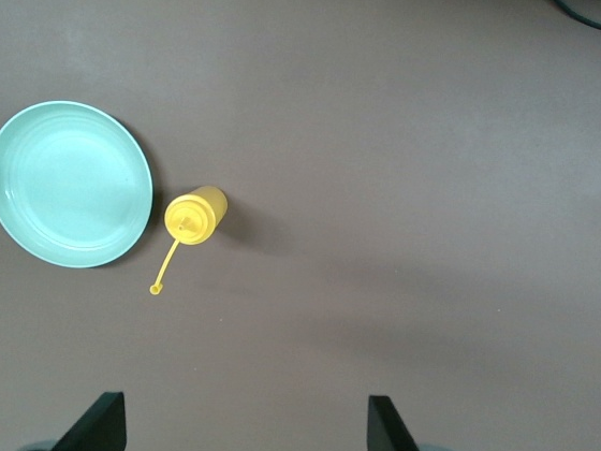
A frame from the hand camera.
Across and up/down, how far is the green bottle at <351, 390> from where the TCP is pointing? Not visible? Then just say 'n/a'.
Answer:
n/a
